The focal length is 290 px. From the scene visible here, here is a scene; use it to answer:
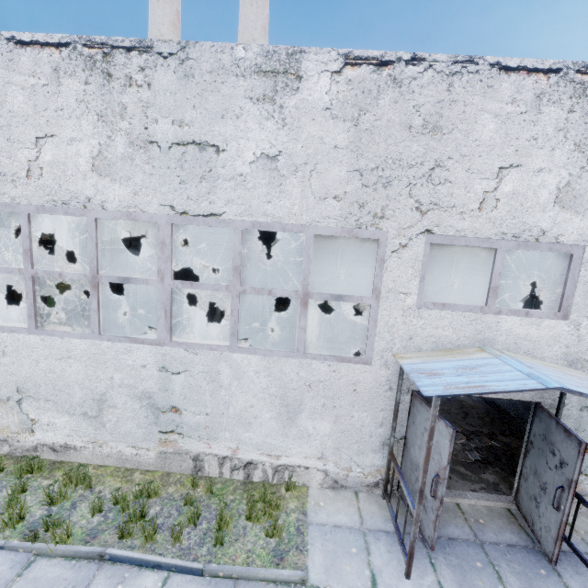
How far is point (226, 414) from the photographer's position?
585 centimetres

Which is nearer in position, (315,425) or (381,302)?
(381,302)

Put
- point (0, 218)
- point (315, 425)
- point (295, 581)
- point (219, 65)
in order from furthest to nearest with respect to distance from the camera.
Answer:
1. point (0, 218)
2. point (315, 425)
3. point (219, 65)
4. point (295, 581)

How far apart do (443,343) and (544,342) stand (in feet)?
5.84

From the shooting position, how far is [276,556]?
462cm

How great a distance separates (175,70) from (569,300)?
7870 mm

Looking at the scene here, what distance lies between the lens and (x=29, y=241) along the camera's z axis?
5.54 metres

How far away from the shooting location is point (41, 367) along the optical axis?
19.3ft

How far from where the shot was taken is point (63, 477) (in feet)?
19.0

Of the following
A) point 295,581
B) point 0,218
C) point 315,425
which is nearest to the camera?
point 295,581

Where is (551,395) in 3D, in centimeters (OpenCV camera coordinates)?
(479, 189, 546)

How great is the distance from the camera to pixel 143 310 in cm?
1244

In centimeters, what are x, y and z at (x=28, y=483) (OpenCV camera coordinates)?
(-503, 360, 558)

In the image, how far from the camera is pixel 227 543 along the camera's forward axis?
187 inches

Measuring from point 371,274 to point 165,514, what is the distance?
20714 mm

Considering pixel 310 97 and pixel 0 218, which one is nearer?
pixel 310 97

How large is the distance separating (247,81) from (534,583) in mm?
9139

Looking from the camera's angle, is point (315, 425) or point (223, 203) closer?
point (223, 203)

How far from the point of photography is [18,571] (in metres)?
4.11

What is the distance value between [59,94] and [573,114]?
28.1ft

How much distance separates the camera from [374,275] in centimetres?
535

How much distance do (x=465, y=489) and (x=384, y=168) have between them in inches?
261

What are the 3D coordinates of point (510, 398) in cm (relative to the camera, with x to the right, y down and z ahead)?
(405, 195, 551)
